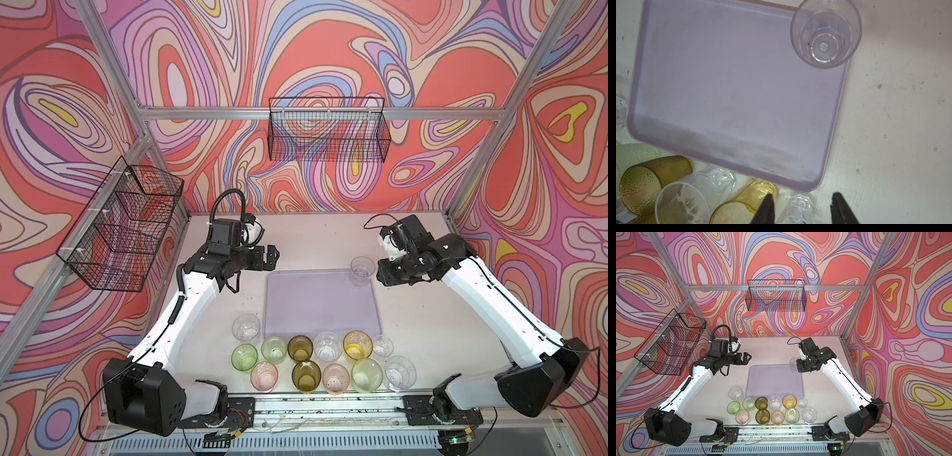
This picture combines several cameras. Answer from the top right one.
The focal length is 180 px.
Do you know how wide the pale lilac tray at <724, 83> is?
Answer:
382 mm
